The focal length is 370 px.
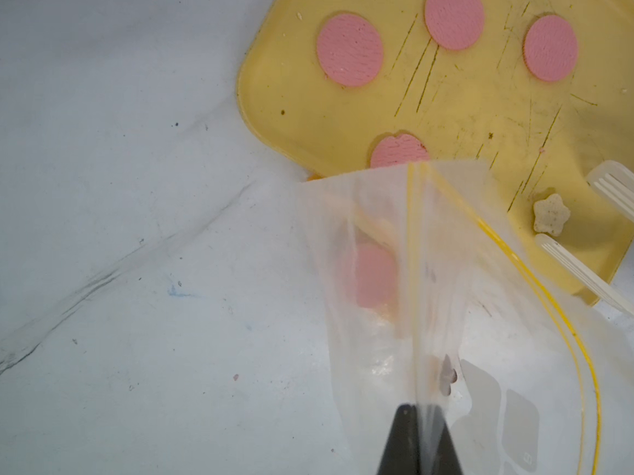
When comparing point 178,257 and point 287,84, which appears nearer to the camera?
point 287,84

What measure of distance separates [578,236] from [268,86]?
0.253 m

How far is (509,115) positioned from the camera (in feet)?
0.784

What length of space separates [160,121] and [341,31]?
0.405 feet

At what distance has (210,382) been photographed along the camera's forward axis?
11.21 inches

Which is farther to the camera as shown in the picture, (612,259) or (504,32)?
(612,259)

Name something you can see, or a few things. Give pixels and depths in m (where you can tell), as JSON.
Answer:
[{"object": "resealable bag", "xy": [437, 280]}, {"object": "yellow tray", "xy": [609, 99], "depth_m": 0.233}]

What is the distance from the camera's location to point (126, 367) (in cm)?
28.3

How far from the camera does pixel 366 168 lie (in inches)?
9.82

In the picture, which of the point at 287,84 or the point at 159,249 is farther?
the point at 159,249

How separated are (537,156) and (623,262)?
4.80 inches

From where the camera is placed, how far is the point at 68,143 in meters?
0.255

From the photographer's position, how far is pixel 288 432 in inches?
11.51

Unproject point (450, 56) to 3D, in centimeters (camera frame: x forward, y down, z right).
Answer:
(23.3, -11.7, 9.1)

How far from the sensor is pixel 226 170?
25.5 cm

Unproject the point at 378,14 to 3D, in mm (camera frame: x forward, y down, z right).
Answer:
(229, -136, 40)

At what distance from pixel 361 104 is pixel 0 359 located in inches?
10.48

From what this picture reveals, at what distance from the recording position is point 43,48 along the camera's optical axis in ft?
0.802
